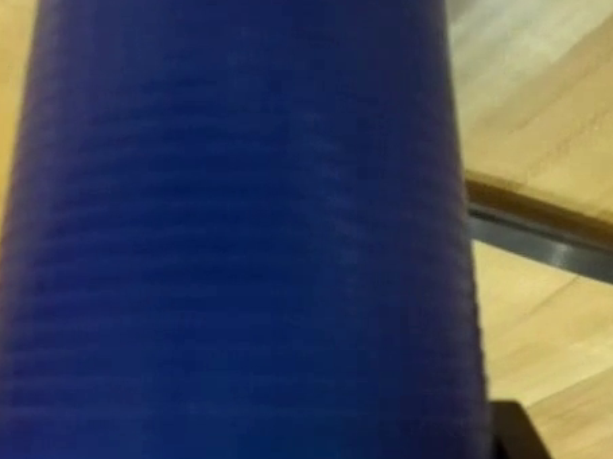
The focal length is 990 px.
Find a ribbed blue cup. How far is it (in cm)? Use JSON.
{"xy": [229, 342], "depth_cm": 11.5}
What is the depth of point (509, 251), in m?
0.265
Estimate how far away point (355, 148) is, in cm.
12.7
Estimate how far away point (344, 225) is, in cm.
12.3
